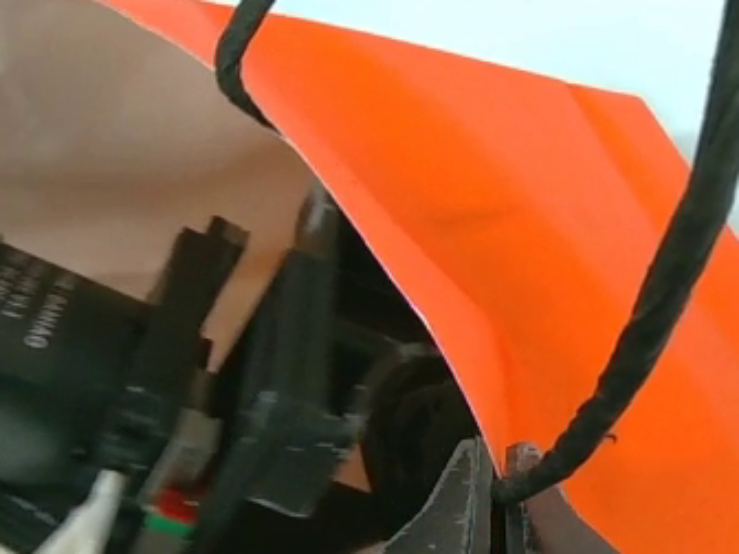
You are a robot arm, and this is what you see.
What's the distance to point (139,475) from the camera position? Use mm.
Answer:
approximately 160 millimeters
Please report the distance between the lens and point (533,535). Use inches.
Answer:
approximately 3.8 inches
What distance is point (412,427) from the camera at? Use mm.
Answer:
approximately 281 millimeters
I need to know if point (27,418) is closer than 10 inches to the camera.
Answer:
yes
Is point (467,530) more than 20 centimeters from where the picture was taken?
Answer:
no
